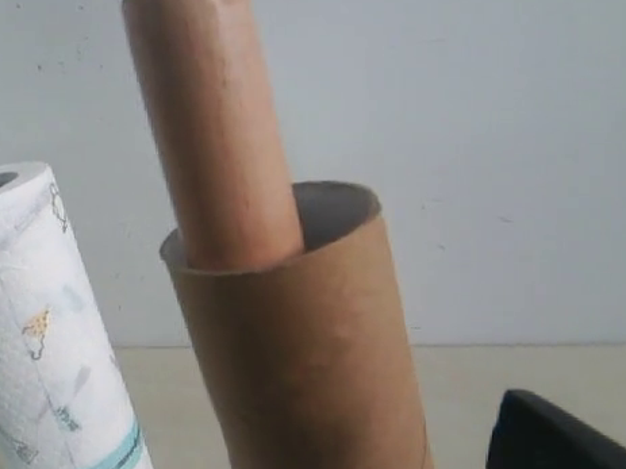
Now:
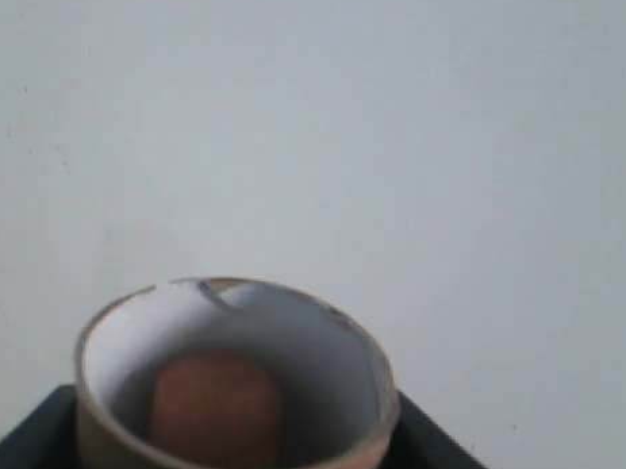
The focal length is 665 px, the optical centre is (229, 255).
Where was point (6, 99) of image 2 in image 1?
[65, 23]
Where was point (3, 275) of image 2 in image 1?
[114, 196]
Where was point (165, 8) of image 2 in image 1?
out of view
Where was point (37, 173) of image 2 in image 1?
[113, 87]
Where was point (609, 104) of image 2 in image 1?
out of view
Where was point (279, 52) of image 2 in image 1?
out of view
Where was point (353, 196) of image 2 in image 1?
out of view
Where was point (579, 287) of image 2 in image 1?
out of view
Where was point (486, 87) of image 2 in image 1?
out of view
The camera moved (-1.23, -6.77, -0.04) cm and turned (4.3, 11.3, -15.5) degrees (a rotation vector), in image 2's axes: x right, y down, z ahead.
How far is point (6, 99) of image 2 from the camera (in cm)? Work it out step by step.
Match in image 1: (65, 23)
Lens distortion: small
With the camera's turn undone = (65, 23) rotated by (-4.3, -11.3, 15.5) degrees = (-9, 11)
Parallax in y = 11 - 99 = -88 px
Pixels from centre = 11 - 255 = -244 px
Depth = (focal length * move down - pixels from centre * move ahead) / parallax = (665 * (-6.77) - (-244) * (-0.04)) / (-88) = (-4502.05 - 9.76) / (-88) = -4511.81 / (-88) = 51.3 cm
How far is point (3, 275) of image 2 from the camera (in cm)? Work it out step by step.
Match in image 1: (114, 196)
Lens distortion: small
With the camera's turn undone = (114, 196) rotated by (-4.3, -11.3, 15.5) degrees = (-10, 196)
Parallax in y = 196 - 275 = -79 px
Pixels from centre = 196 - 255 = -59 px
Depth = (focal length * move down - pixels from centre * move ahead) / parallax = (665 * (-6.77) - (-59) * (-0.04)) / (-79) = (-4502.05 - 2.36) / (-79) = -4504.41 / (-79) = 57.0 cm
